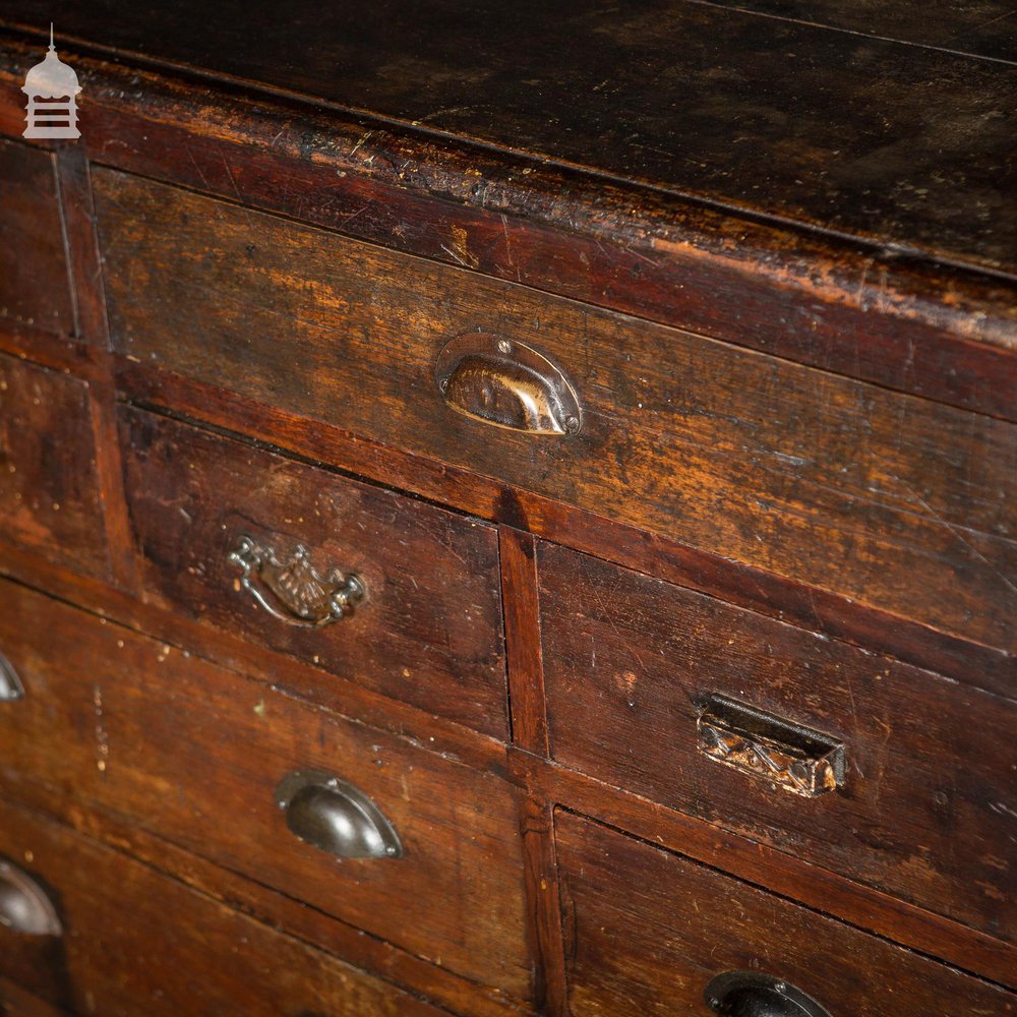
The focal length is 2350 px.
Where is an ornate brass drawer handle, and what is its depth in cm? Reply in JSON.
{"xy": [770, 748], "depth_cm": 127.9}
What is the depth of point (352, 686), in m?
1.470
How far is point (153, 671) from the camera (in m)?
1.586
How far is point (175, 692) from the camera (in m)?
1.579
